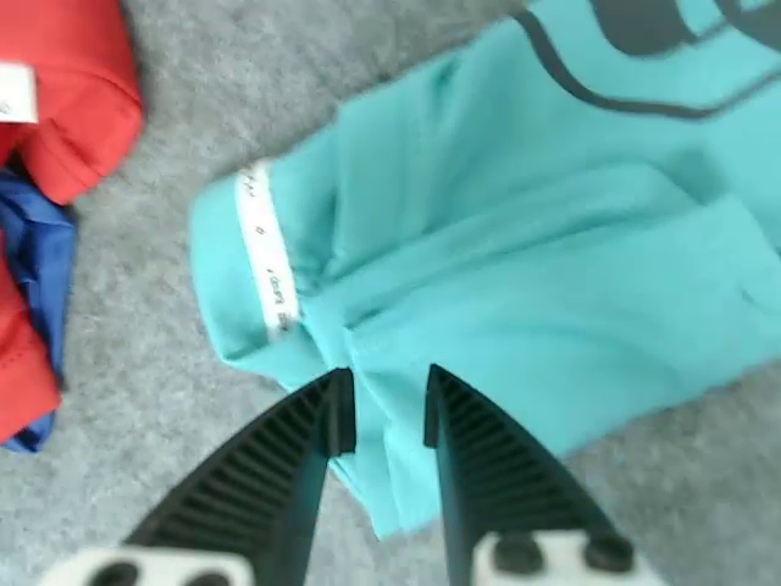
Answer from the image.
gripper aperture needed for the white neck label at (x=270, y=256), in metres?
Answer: 0.012 metres
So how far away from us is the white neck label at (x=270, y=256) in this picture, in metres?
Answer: 0.167 metres
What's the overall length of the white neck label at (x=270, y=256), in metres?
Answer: 0.051 metres
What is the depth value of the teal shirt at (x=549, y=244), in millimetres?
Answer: 162 millimetres
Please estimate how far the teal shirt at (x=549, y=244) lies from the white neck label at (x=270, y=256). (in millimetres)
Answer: 83 millimetres
